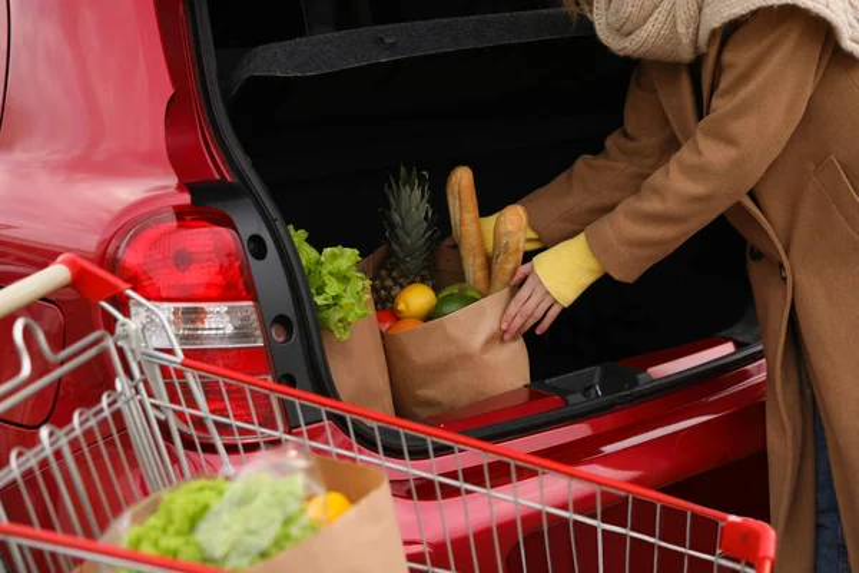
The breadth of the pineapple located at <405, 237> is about 0.1 m.
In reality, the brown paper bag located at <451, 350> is 0.3 m wide.
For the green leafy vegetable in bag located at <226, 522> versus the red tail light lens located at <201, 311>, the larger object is the red tail light lens.
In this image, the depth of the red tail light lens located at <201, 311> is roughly 2.1 m.
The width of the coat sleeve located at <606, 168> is 0.2 m.
